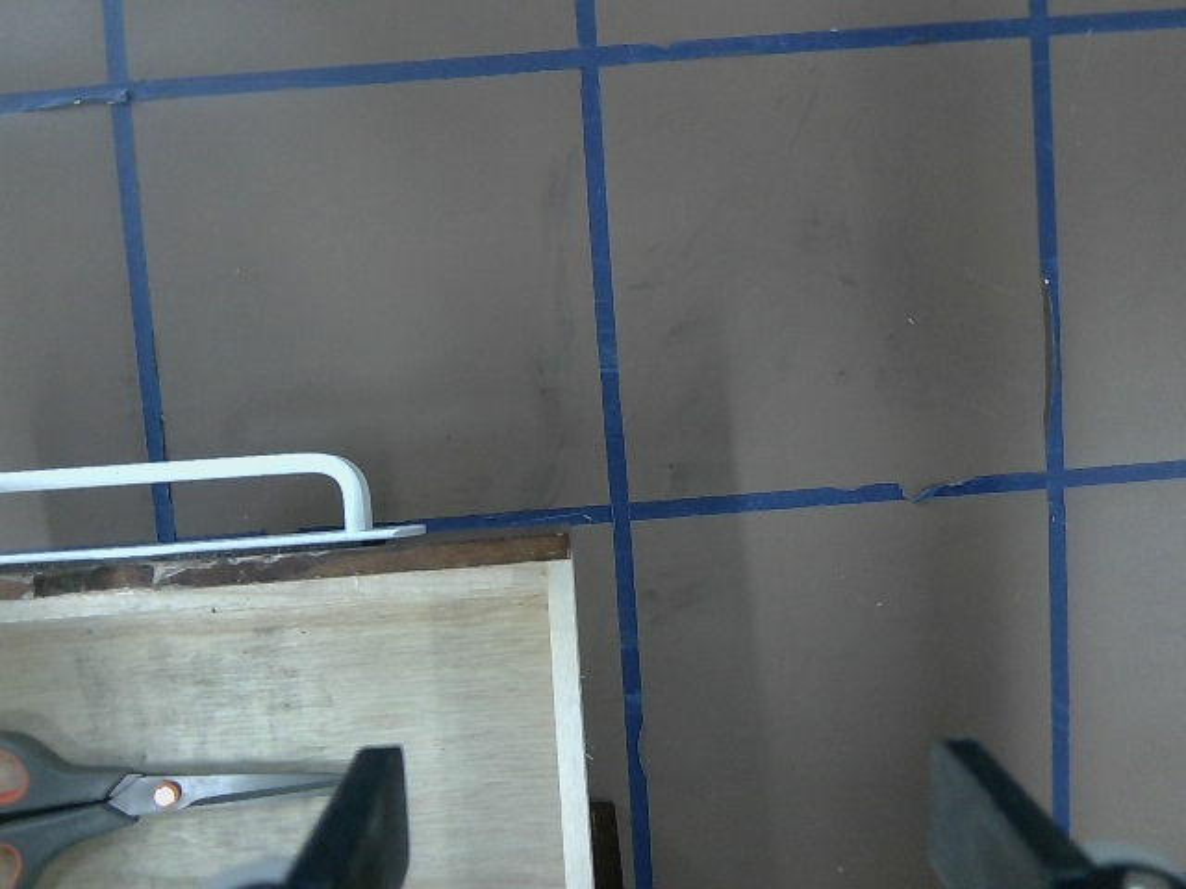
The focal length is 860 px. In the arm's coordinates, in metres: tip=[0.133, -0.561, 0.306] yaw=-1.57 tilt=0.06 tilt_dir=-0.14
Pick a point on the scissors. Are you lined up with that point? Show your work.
Scissors: pixel (130, 799)
Going straight down, the gripper lands at: (616, 534)
Error right in the picture ≈ -0.203 m
Error up in the picture ≈ -0.089 m
Picture right, in the arm's axes = (cos(yaw), sin(yaw)) = (cos(-1.57), sin(-1.57)) = (0.001, -1.000)
Picture up, in the arm's axes = (-sin(yaw), cos(yaw)) = (1.000, 0.001)
Move = error right * picture right + error up * picture up = -0.203 * (0.001, -1.000) + (-0.089) * (1.000, 0.001) = (-0.089, 0.203) m
Goal = tip + move = (0.133, -0.561) + (-0.089, 0.203) = (0.044, -0.358) m
Length of the move = sqrt((-0.089)^2 + 0.203^2) = 0.222 m
Lined up (within 0.02 m)? 0.222 >= 0.02, so no
